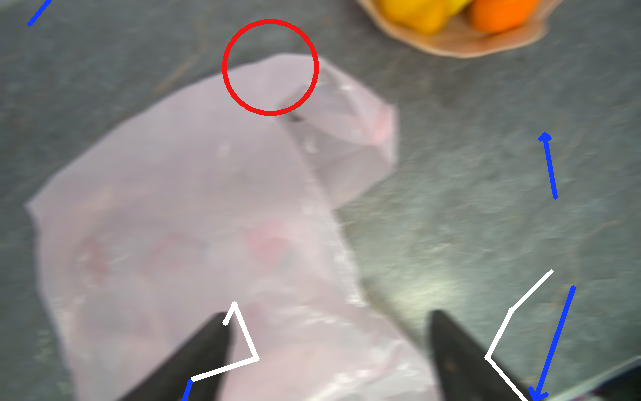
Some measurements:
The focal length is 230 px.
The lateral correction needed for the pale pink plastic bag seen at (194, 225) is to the left.
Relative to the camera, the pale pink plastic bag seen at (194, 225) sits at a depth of 27 cm.
